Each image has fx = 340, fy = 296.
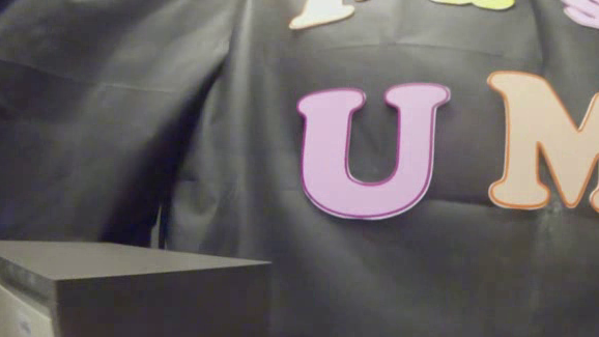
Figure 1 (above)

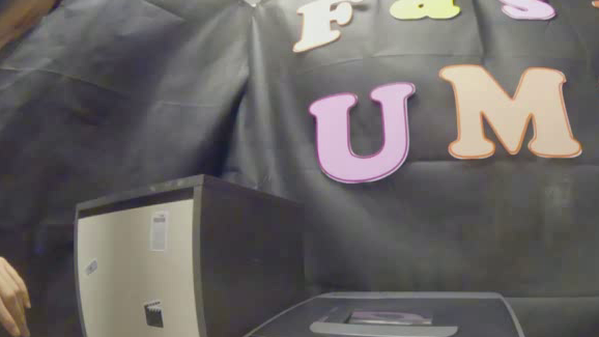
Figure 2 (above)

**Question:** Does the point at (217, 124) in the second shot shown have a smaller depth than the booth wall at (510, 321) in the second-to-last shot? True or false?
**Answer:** false

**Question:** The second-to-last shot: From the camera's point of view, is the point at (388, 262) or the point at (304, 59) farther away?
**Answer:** the point at (304, 59)

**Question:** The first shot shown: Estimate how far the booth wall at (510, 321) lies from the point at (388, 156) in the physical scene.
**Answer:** roughly 15.2 inches

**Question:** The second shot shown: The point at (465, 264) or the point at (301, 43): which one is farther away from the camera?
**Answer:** the point at (301, 43)

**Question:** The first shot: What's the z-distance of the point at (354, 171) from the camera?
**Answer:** roughly 23.4 inches

